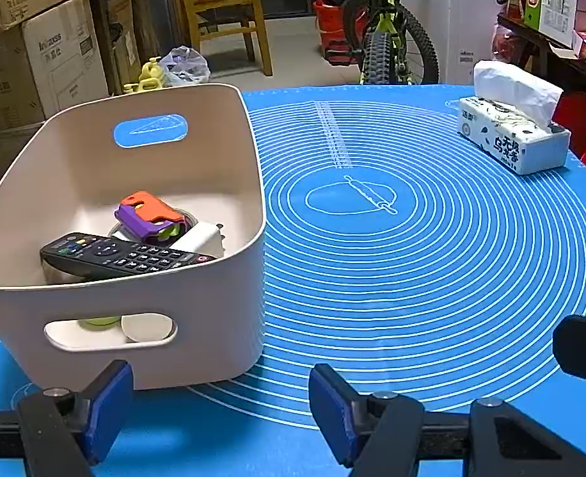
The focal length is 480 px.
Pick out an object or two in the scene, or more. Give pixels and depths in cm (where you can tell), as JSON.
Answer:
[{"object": "orange-and-purple toy", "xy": [149, 214], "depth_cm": 40.0}, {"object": "black remote control", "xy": [120, 257], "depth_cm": 36.1}, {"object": "wooden chair", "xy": [222, 12]}, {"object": "tissue box", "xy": [514, 134], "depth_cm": 51.8}, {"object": "beige plastic bin", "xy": [222, 249]}, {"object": "bicycle", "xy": [382, 25]}]

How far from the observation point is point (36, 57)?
0.929 m

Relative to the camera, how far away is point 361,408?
0.324 ft

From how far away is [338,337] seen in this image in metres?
0.352

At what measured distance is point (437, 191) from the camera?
1.677 ft

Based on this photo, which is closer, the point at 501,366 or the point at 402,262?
the point at 501,366

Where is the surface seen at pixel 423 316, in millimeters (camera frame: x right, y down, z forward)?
(105, 60, 365)

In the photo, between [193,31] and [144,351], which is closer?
[144,351]

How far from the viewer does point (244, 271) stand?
0.838ft

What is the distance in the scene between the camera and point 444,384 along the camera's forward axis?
0.312 m

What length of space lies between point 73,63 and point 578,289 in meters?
1.220

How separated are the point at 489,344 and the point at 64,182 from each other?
16.99 inches

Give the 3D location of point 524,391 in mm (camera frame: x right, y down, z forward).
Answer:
(169, 105, 301)

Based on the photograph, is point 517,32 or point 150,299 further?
point 517,32

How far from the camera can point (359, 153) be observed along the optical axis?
1.921 ft

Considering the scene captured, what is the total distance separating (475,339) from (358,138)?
0.349 metres

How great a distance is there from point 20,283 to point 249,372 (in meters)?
0.196

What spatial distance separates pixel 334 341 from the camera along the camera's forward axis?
1.144 feet
